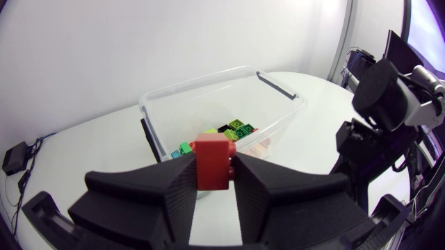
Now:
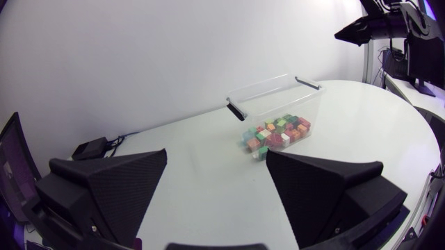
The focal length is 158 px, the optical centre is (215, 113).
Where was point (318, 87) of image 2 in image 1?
[293, 96]
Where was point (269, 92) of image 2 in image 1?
[215, 93]
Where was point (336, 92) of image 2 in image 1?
[299, 90]
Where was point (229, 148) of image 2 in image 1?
hidden
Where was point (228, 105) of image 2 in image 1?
[142, 121]
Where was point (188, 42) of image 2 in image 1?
[109, 10]
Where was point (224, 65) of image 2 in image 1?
[156, 44]
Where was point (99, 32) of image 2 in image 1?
out of view
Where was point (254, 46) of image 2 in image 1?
[202, 20]
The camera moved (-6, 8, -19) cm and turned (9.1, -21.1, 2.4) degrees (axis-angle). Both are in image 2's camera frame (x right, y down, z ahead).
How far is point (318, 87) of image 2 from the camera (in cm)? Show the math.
In image 1: (293, 96)
Lens distortion: too large to triangulate
Depth by eye ≈ 41.8 cm
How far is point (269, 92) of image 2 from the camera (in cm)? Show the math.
In image 1: (215, 93)
Lens distortion: small
With the camera's turn undone = (215, 93) rotated by (-9.1, 21.1, -2.4) degrees = (275, 117)
Shift in y = 117 − 92 = 25 px
Pixels from centre = 117 − 113 = 4 px
Depth = (focal length × move down − pixels from centre × move ahead) / shift = (158 × 8 − 4 × (-19)) / 25 = (1264 − (-76)) / 25 = 1340 / 25 = 53.6 cm
